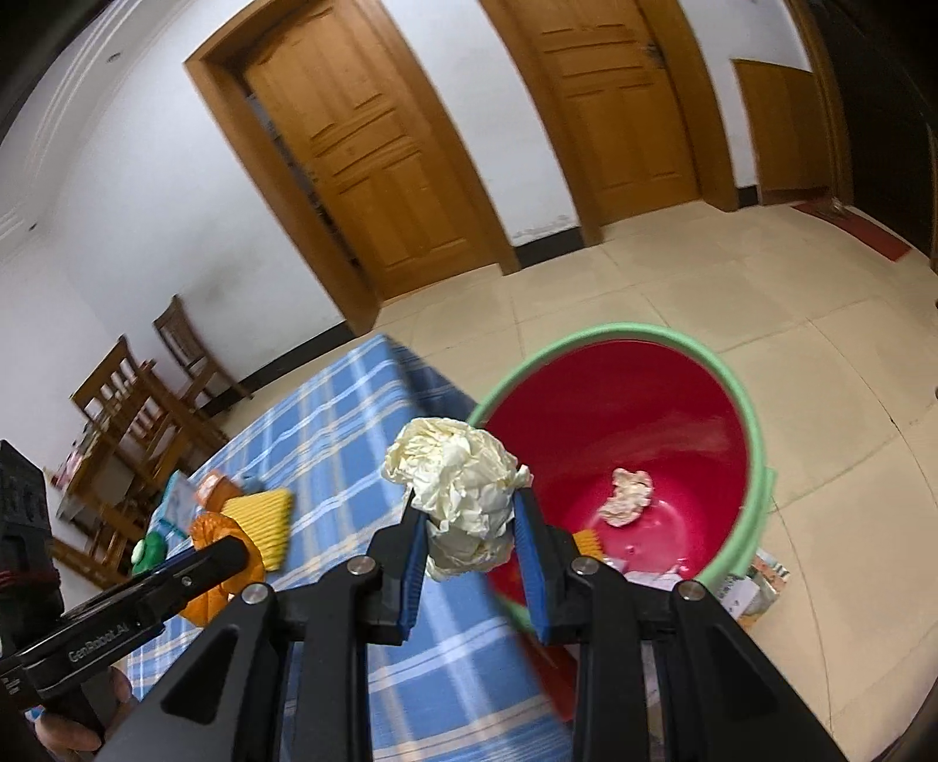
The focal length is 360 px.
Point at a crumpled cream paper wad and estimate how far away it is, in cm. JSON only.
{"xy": [455, 481], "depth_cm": 10.9}
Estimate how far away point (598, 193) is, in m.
1.591
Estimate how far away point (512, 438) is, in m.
0.344
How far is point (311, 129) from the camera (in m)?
1.374
